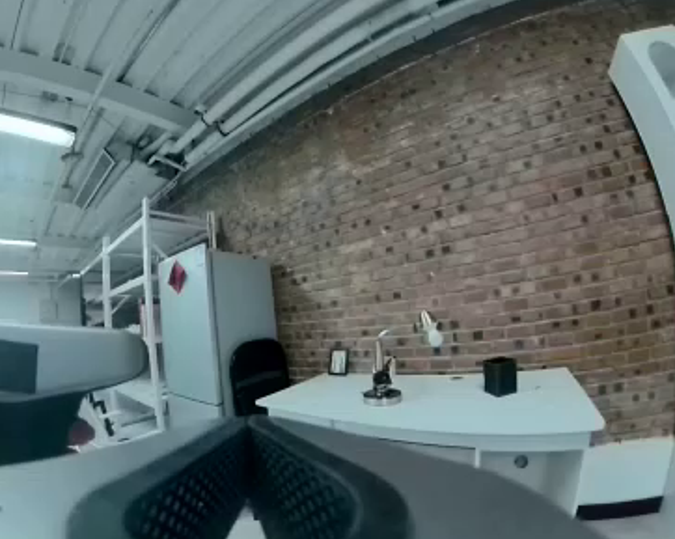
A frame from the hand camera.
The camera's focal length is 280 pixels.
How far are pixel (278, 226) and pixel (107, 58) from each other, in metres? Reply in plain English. About 1.73 meters apart.
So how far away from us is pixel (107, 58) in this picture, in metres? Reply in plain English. About 1.24 meters.
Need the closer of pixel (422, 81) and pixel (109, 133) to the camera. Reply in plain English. Pixel (422, 81) is closer to the camera.
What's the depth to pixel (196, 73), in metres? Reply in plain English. Roughly 1.65 meters from the viewpoint.
